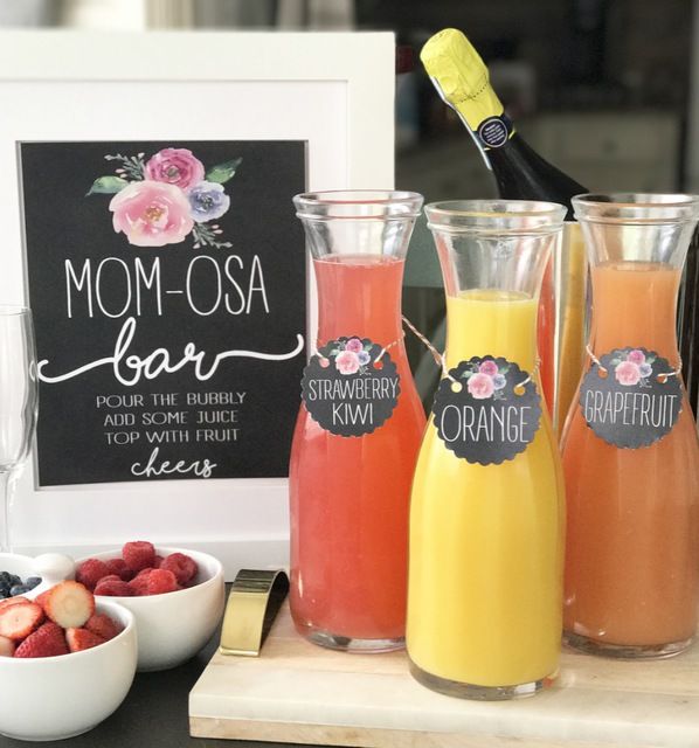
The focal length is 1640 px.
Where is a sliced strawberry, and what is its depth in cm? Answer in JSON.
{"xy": [68, 604], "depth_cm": 88.4}
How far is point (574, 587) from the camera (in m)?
0.94
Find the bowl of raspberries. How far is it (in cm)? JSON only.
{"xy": [160, 597], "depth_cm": 93.2}
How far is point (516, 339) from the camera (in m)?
0.87
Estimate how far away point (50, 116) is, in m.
1.04
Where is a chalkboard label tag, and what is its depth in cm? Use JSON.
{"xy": [486, 410], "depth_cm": 86.8}
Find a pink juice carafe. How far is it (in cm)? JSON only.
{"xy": [353, 426], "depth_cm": 91.9}
